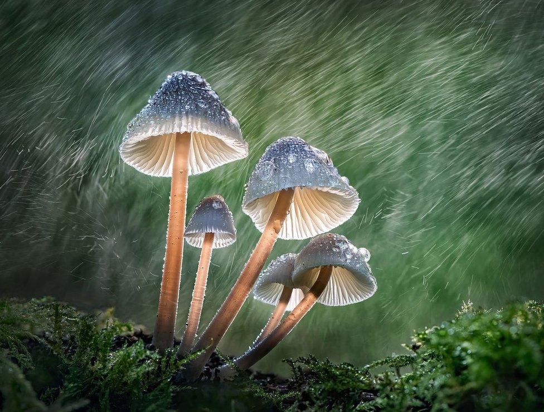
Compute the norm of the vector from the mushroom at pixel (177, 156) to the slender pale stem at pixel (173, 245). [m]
0.020 m.
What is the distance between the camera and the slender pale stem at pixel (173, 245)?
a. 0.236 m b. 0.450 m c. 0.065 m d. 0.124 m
d.
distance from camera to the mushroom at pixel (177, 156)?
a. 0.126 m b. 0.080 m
a.
